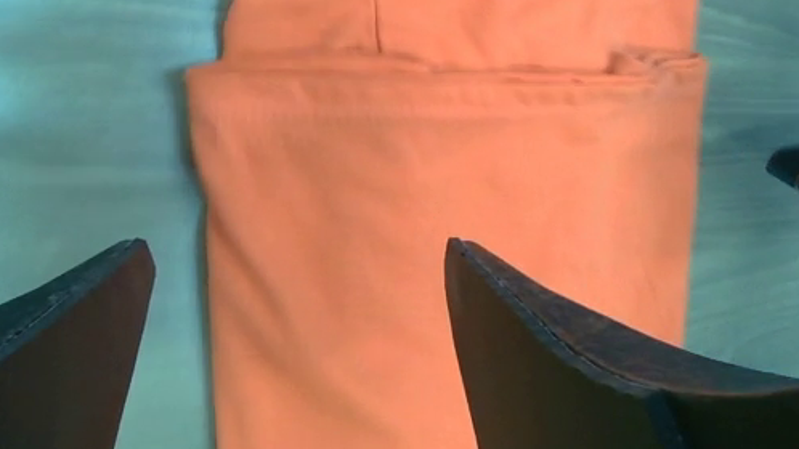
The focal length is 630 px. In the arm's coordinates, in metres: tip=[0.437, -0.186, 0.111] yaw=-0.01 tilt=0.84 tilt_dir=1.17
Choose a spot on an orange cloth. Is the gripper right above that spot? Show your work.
Orange cloth: pixel (458, 58)
Where the gripper would land: (213, 199)
Error right in the picture ≈ 0.105 m
Error up in the picture ≈ 0.052 m
Picture right, in the arm's axes = (cos(yaw), sin(yaw)) = (cos(-0.01), sin(-0.01)) = (1.000, -0.010)
Picture up, in the arm's axes = (-sin(yaw), cos(yaw)) = (0.010, 1.000)
Move = error right * picture right + error up * picture up = 0.105 * (1.000, -0.010) + 0.052 * (0.010, 1.000) = (0.106, 0.051) m
New position = tip + move = (0.437, -0.186) + (0.106, 0.051) = (0.543, -0.135) m
Distance to move = sqrt(0.106^2 + 0.051^2) = 0.118 m
Lined up (within 0.02 m)? 0.118 >= 0.02, so no
